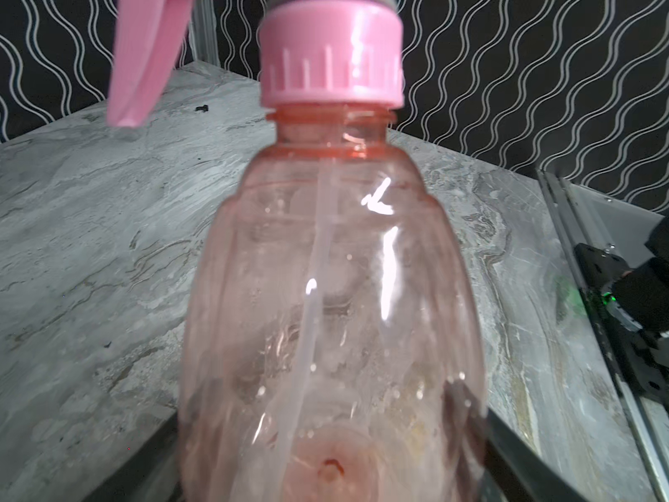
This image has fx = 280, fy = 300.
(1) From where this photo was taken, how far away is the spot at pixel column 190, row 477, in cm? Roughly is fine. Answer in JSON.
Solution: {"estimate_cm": 7}
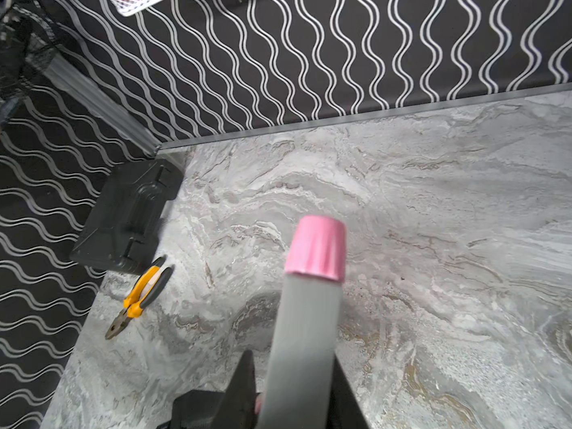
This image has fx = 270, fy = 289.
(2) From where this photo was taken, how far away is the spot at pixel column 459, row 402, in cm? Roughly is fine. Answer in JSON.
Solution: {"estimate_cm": 29}
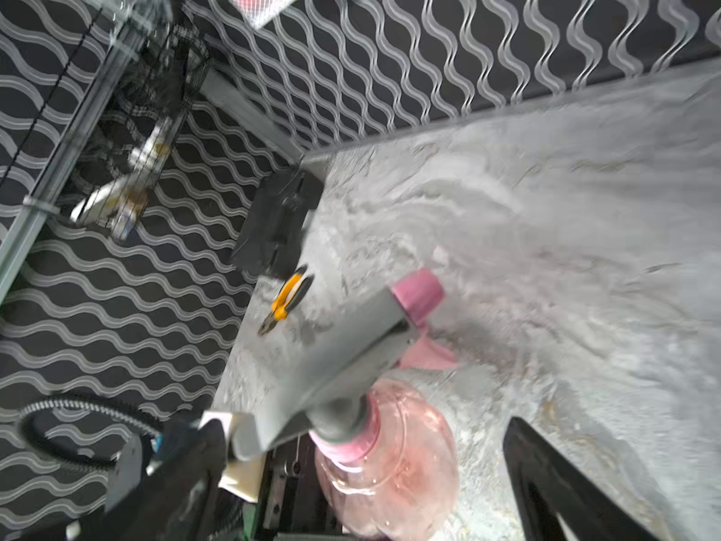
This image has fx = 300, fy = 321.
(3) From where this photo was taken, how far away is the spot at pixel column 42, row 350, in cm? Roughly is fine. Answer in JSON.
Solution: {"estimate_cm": 54}
